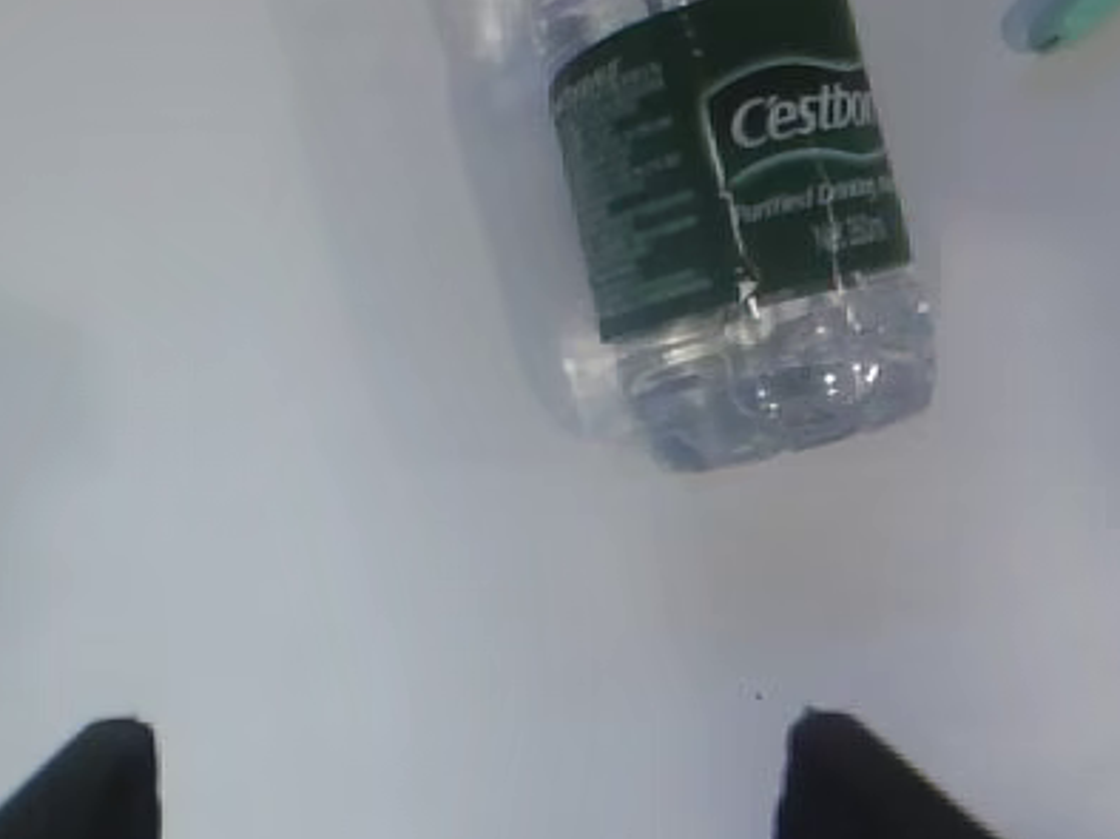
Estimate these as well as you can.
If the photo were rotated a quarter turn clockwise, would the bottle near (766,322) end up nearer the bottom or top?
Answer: bottom
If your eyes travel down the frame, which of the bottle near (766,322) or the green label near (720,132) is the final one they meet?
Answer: the bottle
